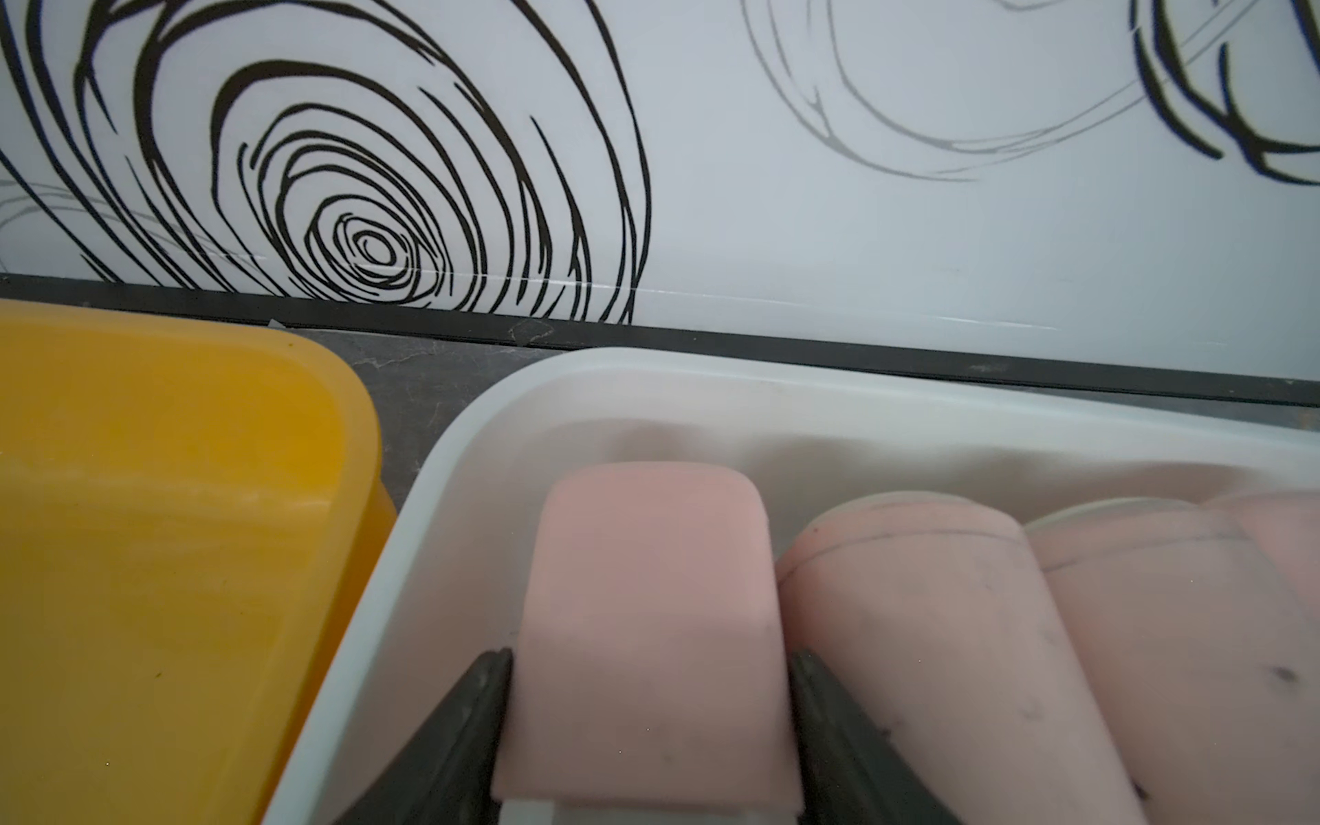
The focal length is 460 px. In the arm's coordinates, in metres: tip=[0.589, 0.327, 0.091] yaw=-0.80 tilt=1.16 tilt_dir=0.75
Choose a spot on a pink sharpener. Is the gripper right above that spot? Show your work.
Pink sharpener: at (644, 557)
Going straight down, the gripper lands at: (649, 673)
Offset right in the image ≈ -0.002 m
Offset up in the image ≈ 0.014 m
Image right, in the arm's axes = (cos(yaw), sin(yaw)) = (cos(-0.80), sin(-0.80)) = (0.697, -0.717)
Image up, in the arm's axes = (-sin(yaw), cos(yaw)) = (0.717, 0.697)
Move = offset right · image right + offset up · image up = -0.002 · (0.697, -0.717) + 0.014 · (0.717, 0.697) = (0.009, 0.011) m
Goal = tip + move = (0.589, 0.327) + (0.009, 0.011) = (0.598, 0.338) m
Length of the move = √(0.009² + 0.011²) = 0.014 m
Lined up (within 0.02 m)? 0.014 < 0.02, so yes
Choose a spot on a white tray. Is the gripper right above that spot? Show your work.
White tray: at (443, 500)
Going straight down, the gripper lands at: (649, 673)
Offset right in the image ≈ -0.051 m
Offset up in the image ≈ 0.034 m
Image right, in the arm's axes = (cos(yaw), sin(yaw)) = (cos(-0.80), sin(-0.80)) = (0.697, -0.717)
Image up, in the arm's axes = (-sin(yaw), cos(yaw)) = (0.717, 0.697)
Move = offset right · image right + offset up · image up = -0.051 · (0.697, -0.717) + 0.034 · (0.717, 0.697) = (-0.011, 0.060) m
Goal = tip + move = (0.589, 0.327) + (-0.011, 0.060) = (0.578, 0.387) m
Length of the move = √((-0.011)² + 0.060²) = 0.061 m
Lined up (within 0.02 m)? 0.061 ≥ 0.02, so no
